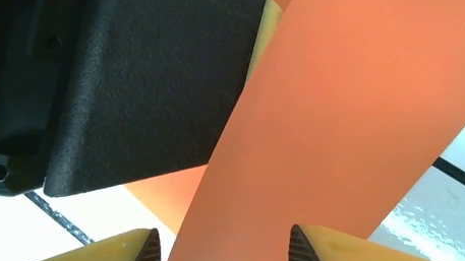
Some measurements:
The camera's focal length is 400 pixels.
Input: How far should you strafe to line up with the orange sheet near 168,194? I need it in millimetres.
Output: left 21 millimetres
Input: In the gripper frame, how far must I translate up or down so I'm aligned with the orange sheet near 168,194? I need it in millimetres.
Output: down 30 millimetres
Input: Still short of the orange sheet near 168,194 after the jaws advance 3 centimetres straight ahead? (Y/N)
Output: Y
